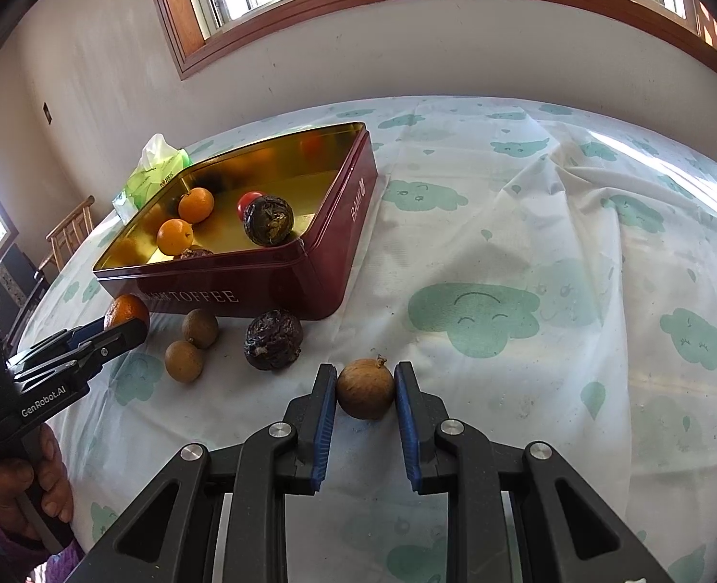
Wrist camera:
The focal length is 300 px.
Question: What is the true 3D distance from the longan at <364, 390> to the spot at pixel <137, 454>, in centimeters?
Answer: The distance is about 15.2 cm.

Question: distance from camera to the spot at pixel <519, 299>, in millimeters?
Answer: Maybe 139 mm.

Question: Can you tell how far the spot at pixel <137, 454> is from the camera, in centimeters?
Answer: Estimated at 12.1 cm.

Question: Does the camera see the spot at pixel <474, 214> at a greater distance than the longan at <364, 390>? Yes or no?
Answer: Yes.

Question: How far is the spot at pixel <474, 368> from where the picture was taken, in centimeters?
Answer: It's roughly 12.2 cm from the lens.

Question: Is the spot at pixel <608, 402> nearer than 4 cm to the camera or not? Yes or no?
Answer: No.

